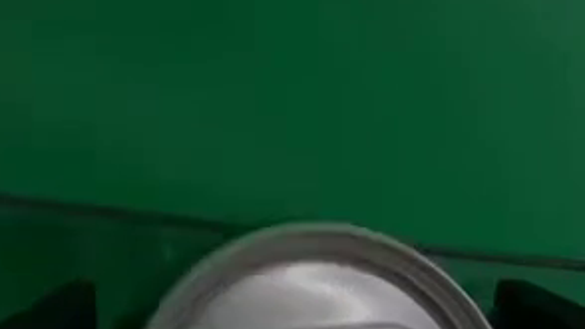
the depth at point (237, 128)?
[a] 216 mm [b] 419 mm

a

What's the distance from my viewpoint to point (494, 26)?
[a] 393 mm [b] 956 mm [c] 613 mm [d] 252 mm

d

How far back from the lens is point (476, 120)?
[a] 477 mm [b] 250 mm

b

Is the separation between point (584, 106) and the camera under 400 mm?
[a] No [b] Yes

b

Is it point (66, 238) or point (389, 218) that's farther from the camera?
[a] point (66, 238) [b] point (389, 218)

b

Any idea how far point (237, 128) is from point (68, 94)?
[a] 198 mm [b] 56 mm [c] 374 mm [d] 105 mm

b

